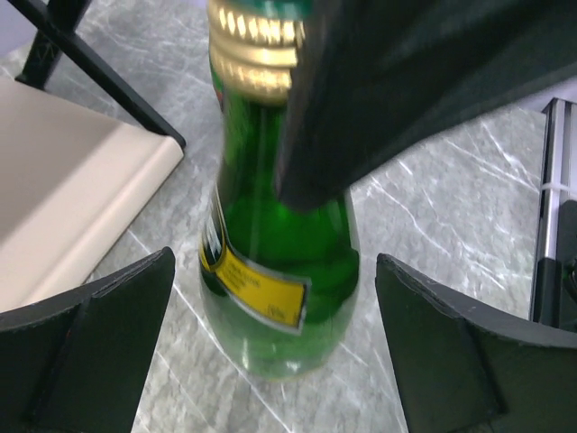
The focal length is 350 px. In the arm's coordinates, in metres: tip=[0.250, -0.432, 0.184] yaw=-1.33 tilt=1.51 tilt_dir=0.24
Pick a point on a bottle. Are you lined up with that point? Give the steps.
Bottle: at (279, 266)
Going straight down, the gripper lands at: (271, 361)
Error right in the image: about 0.003 m
Error up in the image: about -0.026 m, after correcting for the viewing angle (in raw pixels, the point is above the landing spot)
Image right, in the arm's axes = (cos(yaw), sin(yaw)) = (cos(-1.33), sin(-1.33)) = (0.238, -0.971)
Image up, in the arm's axes = (-sin(yaw), cos(yaw)) = (0.971, 0.238)
Move = error right * image right + error up * image up = 0.003 * (0.238, -0.971) + (-0.026) * (0.971, 0.238) = (-0.025, -0.009) m
New position = tip + move = (0.250, -0.432) + (-0.025, -0.009) = (0.225, -0.441) m
Length of the move = sqrt((-0.025)^2 + (-0.009)^2) = 0.027 m
Lined up (within 0.02 m)? 0.027 >= 0.02, so no
